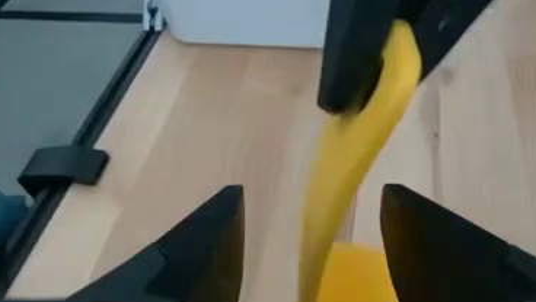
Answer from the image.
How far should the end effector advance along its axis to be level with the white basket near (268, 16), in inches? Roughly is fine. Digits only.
10
